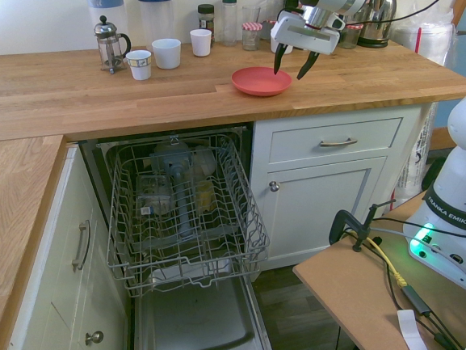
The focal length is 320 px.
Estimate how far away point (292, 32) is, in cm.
87.9
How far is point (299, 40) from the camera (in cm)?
89.7
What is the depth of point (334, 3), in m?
0.731
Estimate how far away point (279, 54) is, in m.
0.933
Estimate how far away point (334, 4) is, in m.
0.733
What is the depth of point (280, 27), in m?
0.863
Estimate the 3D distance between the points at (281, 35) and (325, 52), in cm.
15.7
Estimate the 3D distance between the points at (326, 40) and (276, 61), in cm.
15.2
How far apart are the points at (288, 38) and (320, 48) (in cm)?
10.9
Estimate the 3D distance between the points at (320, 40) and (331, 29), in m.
0.040
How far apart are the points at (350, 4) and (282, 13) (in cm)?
18.2
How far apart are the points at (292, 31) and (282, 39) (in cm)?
3.4
